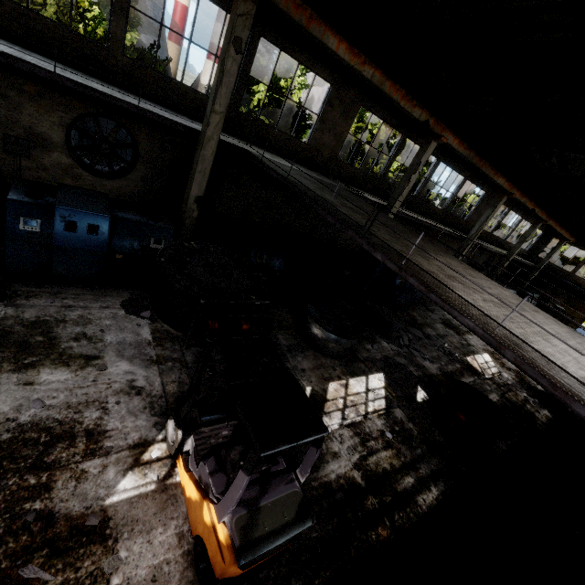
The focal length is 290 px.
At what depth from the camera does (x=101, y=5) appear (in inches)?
518

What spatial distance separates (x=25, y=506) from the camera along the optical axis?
3729 millimetres

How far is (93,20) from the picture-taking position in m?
12.5

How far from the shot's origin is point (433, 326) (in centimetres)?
1522

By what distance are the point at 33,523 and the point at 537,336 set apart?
25.7ft

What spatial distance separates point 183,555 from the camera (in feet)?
13.0

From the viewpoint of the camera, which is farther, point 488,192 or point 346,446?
point 488,192

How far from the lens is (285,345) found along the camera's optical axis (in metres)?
8.68

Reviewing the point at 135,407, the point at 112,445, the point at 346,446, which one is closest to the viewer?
the point at 112,445

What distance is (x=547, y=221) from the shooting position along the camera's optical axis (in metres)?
25.0

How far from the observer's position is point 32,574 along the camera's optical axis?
331 centimetres

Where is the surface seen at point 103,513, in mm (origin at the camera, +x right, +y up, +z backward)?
(-2572, -3008, -3986)

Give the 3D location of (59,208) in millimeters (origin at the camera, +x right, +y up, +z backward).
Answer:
(-5129, 1844, -6449)

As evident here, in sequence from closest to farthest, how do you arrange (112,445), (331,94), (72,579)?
(72,579) → (112,445) → (331,94)

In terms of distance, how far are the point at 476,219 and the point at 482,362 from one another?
55.8 ft

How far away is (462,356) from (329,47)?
43.9 feet

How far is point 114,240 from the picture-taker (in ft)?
23.8

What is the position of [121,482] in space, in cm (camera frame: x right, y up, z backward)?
(-255, -282, -435)

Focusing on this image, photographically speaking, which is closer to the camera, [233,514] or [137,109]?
[233,514]

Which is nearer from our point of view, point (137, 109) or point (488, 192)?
point (137, 109)

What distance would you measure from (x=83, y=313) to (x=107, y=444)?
3.27 meters

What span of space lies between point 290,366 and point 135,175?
9.59 m

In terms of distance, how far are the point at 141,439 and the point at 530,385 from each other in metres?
16.8
